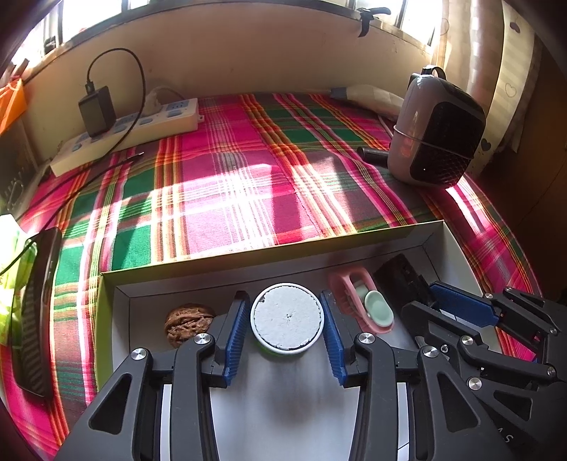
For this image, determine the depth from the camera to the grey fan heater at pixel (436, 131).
I'd estimate 15.4 centimetres.

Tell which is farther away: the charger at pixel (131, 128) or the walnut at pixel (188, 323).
The charger, I'd say.

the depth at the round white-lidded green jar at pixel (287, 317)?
It's about 9.5 centimetres away.

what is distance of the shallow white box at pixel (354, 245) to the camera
Roughly 13.1 centimetres.

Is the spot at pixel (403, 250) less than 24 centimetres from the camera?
Yes.

